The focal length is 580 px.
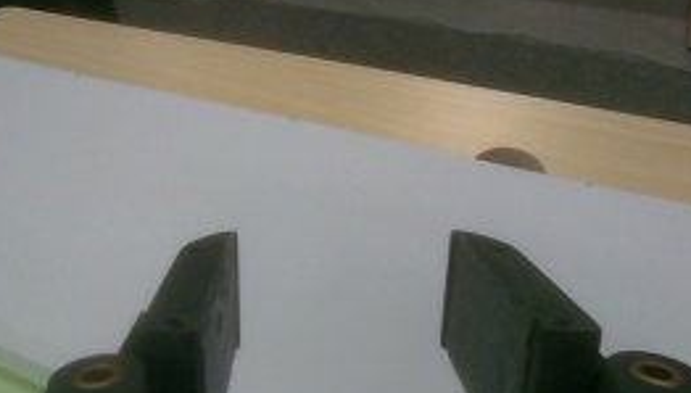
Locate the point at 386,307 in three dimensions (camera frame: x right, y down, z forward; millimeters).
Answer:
(22, 61, 314)

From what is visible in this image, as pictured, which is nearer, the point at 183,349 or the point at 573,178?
the point at 183,349

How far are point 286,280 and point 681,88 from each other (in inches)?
56.02

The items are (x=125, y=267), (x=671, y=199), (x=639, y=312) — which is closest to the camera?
(x=639, y=312)

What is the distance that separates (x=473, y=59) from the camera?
61.22 inches

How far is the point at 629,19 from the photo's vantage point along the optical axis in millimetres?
1633

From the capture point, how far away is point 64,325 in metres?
0.312

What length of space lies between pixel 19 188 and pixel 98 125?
0.249 ft

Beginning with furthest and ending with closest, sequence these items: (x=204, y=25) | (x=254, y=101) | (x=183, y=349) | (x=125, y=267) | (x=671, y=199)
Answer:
1. (x=204, y=25)
2. (x=254, y=101)
3. (x=671, y=199)
4. (x=125, y=267)
5. (x=183, y=349)

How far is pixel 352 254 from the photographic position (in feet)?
1.109

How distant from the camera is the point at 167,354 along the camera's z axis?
67mm

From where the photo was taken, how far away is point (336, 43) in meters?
1.627

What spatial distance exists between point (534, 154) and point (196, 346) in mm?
378

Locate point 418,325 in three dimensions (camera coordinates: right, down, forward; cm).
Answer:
(3.8, 6.9, 30.6)

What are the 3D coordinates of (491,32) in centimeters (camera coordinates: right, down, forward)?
(38.9, -43.8, 162.5)

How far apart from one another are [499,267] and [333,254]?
0.826 feet

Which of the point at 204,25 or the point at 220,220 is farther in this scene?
the point at 204,25

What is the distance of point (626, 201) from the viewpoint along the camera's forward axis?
356 mm

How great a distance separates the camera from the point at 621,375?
6.9cm

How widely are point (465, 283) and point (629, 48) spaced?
5.431 feet

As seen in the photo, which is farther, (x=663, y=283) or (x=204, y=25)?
(x=204, y=25)

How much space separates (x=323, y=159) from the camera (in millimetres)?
390

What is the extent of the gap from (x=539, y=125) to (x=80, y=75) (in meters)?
0.369
